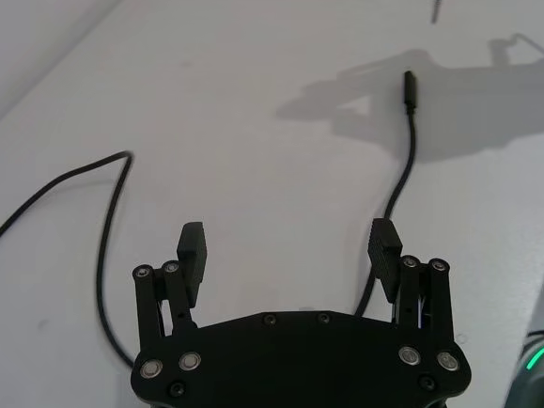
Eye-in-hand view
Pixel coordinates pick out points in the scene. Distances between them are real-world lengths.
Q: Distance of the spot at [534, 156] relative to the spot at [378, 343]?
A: 308 mm
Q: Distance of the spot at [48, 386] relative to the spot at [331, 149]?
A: 300 mm
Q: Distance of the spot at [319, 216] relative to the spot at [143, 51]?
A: 340 mm
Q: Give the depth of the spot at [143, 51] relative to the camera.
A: 483 mm
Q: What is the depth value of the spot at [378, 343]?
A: 108 mm
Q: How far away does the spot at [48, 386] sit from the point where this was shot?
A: 261 mm
